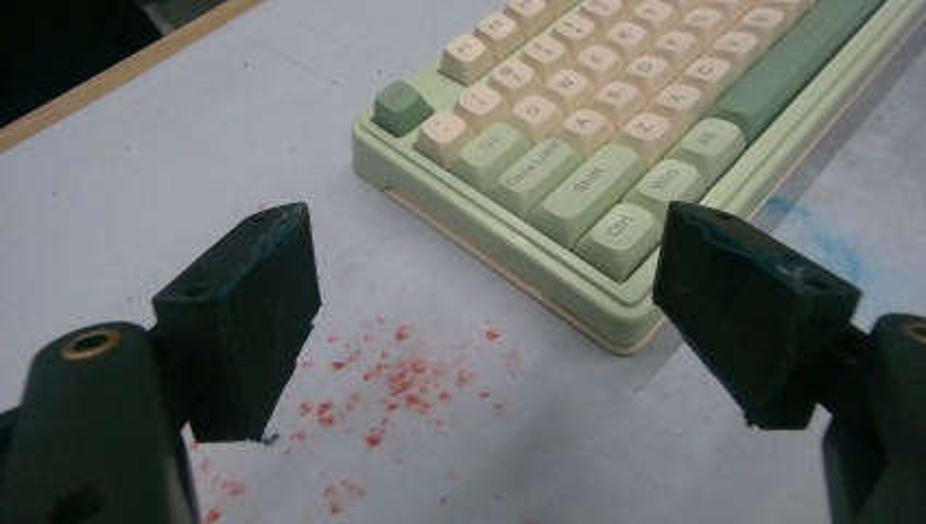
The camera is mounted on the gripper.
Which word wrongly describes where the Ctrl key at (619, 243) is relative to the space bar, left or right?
right
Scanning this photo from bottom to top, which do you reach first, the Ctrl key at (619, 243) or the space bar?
the Ctrl key
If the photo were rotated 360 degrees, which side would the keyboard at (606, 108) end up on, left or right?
right
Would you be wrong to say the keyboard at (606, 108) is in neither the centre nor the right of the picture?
yes
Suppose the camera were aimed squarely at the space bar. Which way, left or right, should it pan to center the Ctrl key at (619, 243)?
left
